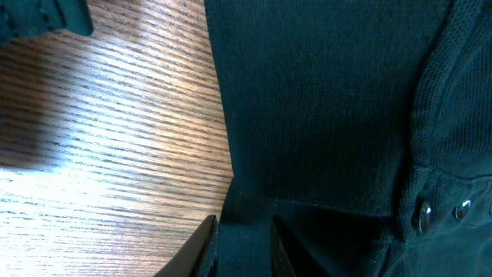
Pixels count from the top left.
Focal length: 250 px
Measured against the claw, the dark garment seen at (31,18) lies left.
